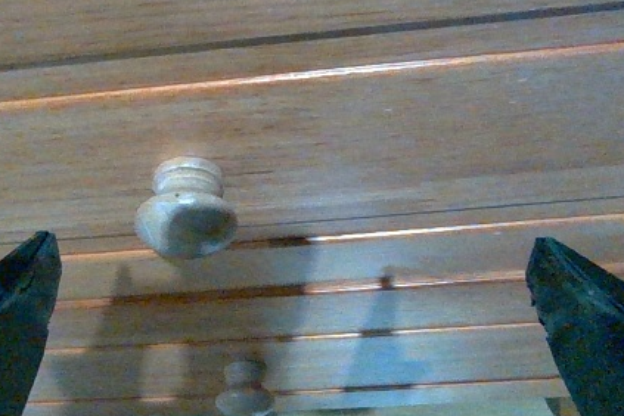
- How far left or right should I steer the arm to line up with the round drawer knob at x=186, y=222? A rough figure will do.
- 2 centimetres left
